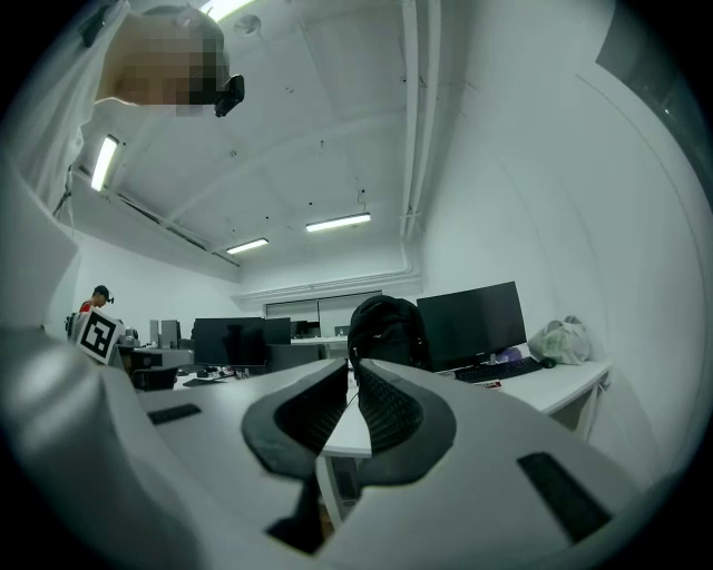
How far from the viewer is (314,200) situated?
286.5cm

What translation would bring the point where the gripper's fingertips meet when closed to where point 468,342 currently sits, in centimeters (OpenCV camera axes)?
(59.1, 26.4, 65.5)

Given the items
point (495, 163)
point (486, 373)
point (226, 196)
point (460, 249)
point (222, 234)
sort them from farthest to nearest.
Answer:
point (222, 234), point (226, 196), point (460, 249), point (495, 163), point (486, 373)

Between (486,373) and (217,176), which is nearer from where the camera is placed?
(486,373)

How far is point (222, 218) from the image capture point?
2.838 m

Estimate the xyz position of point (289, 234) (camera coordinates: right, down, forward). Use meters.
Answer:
(-1.565, -1.101, 3.644)

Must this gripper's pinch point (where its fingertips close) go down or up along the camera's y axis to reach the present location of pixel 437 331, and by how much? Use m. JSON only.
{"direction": "down", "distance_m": 0.203}

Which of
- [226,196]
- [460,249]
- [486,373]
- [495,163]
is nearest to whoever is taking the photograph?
[486,373]

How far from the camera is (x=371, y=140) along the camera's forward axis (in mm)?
1853

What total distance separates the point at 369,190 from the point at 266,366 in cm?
291.3

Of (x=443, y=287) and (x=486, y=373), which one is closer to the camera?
(x=486, y=373)

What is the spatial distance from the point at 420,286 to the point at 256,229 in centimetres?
387.4

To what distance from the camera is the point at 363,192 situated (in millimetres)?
2760

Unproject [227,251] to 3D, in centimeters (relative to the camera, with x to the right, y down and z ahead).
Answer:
(-283.9, -68.3, 313.9)

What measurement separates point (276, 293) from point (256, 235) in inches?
59.03

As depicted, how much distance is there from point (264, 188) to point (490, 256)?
323.8 centimetres

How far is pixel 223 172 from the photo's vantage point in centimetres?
186.7

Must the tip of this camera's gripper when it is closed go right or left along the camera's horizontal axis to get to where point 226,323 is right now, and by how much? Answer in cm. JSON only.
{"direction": "left", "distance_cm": 88.8}

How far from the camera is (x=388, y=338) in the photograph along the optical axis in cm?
60.4

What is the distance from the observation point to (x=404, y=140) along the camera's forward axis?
1846mm

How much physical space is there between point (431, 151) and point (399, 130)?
0.502 metres

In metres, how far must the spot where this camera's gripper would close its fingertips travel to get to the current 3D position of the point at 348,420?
0.546

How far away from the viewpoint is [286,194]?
8.606 ft

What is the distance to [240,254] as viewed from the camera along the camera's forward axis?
413.0 cm

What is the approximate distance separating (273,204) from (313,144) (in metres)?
1.435

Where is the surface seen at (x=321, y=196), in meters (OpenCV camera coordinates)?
(-0.636, -1.529, 2.781)

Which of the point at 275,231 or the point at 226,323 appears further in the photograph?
the point at 275,231
